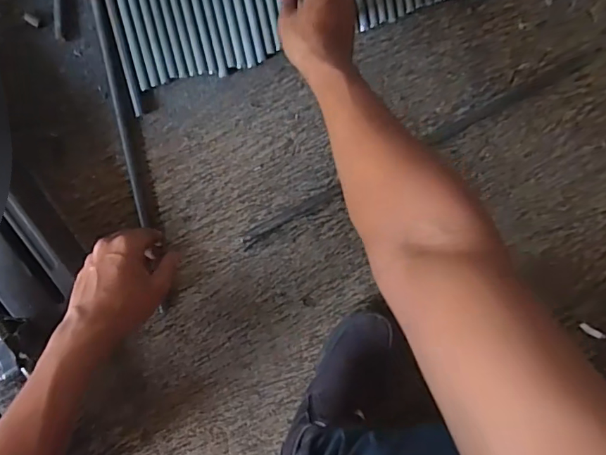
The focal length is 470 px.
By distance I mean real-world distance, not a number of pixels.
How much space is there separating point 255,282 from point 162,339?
0.143 m

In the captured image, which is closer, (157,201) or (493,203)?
(157,201)

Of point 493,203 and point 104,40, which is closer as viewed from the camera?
point 104,40

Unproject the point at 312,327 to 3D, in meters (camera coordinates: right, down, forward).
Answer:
(0.009, 0.138, 0.632)

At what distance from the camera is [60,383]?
298 millimetres

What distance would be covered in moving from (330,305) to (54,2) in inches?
19.56

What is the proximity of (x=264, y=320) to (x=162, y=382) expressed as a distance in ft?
0.528

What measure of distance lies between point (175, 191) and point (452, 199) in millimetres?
349

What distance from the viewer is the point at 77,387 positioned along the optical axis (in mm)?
311

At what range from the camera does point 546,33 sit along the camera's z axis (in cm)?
69.5

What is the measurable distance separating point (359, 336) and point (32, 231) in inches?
15.93

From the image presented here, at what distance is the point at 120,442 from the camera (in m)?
0.567

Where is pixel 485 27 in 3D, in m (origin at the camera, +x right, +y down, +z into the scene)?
(0.220, -0.245, 0.676)

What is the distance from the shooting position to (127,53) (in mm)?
554

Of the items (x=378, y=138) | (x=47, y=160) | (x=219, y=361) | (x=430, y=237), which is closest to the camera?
(x=430, y=237)

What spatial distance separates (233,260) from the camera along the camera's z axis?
602 millimetres

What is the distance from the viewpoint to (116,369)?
562 millimetres

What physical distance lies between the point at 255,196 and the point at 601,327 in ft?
1.756

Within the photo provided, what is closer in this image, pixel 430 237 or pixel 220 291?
pixel 430 237

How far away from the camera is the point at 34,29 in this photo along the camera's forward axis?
52.6cm

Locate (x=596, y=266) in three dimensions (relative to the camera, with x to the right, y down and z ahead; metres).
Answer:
(0.400, 0.062, 0.733)

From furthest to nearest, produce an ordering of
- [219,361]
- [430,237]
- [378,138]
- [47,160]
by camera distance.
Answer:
[219,361] > [47,160] > [378,138] > [430,237]

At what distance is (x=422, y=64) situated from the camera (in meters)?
0.655
